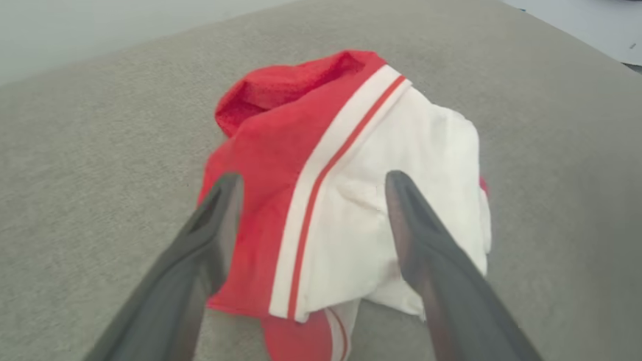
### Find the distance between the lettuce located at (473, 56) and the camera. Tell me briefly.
I can't find the lettuce in this picture.

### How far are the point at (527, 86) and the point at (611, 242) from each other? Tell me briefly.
It's about 188 millimetres.

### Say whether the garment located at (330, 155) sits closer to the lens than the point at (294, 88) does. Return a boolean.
True

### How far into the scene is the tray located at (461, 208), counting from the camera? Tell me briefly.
I can't see the tray here.

